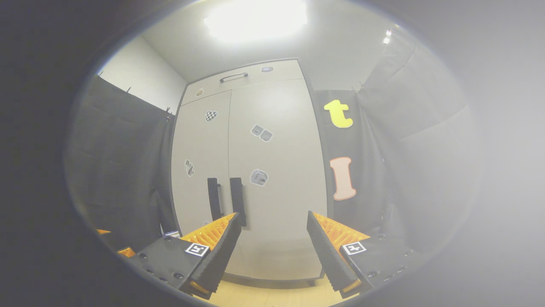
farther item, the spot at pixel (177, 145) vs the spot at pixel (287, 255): spot at pixel (177, 145)
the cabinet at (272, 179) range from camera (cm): 34
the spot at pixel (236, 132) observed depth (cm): 38
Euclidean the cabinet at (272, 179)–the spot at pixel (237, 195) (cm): 10
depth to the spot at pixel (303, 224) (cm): 30
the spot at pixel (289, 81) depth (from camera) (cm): 39
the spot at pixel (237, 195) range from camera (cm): 31
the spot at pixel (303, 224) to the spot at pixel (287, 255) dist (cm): 13
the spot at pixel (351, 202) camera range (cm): 78
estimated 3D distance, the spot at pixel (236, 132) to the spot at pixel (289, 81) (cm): 26
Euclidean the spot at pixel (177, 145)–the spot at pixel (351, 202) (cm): 105
